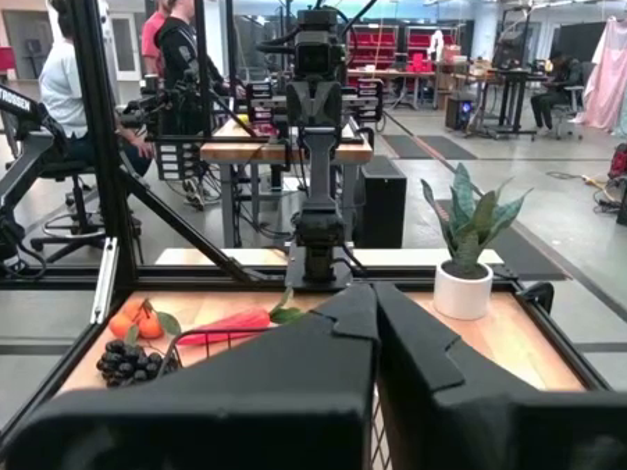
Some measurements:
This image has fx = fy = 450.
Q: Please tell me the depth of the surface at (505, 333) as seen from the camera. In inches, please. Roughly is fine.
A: 28 inches
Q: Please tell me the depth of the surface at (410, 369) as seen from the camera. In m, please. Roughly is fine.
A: 0.07 meters
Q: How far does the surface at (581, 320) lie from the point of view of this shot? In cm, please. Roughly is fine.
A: 234 centimeters
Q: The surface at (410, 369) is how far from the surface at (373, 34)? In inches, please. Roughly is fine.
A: 236 inches
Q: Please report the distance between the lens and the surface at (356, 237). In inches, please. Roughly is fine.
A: 107 inches
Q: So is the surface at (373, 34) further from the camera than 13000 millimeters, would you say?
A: no
